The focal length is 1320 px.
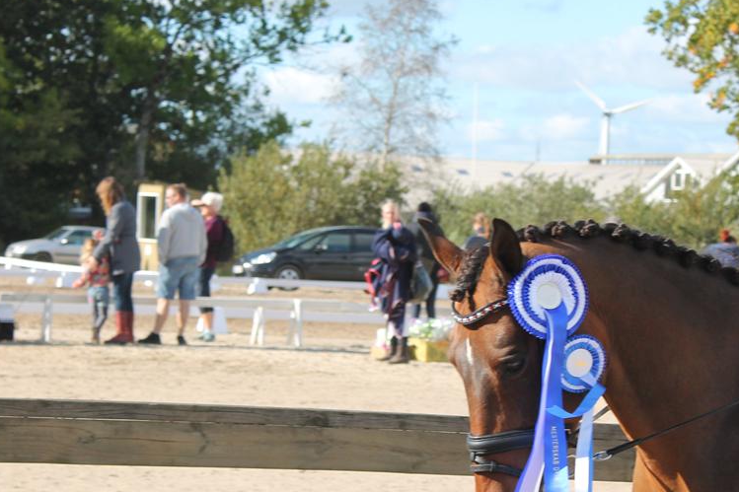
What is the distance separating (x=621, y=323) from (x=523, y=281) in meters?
0.38

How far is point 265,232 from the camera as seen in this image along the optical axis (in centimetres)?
4106

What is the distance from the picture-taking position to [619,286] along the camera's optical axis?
3756 mm

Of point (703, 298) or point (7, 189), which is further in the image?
point (7, 189)

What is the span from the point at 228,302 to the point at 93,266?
322 cm

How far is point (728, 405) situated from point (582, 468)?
1.47ft

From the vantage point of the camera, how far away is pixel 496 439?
3.49 metres

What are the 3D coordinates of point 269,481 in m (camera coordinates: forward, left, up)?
(9.31, 0.71, -1.67)

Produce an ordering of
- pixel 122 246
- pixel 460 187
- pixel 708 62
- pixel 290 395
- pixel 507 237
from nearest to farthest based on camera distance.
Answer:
pixel 507 237 → pixel 290 395 → pixel 122 246 → pixel 708 62 → pixel 460 187

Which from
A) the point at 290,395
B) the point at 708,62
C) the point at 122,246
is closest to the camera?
the point at 290,395

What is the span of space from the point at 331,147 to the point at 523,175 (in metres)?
6.95

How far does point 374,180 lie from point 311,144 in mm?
2441

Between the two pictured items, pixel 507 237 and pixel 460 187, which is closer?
pixel 507 237

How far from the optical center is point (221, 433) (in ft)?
16.3

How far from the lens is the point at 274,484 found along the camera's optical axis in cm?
919

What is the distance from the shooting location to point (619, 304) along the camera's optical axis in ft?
12.3

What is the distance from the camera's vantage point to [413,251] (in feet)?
56.5

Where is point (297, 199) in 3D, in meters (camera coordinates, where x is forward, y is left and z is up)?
(41.59, 2.26, 1.45)

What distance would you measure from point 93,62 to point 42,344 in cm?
3673

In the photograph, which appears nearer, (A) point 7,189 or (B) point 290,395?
(B) point 290,395

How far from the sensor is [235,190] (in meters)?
41.9

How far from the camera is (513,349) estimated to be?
3.53 m

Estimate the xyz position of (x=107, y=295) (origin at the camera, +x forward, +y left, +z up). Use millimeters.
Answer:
(17807, 3534, -665)
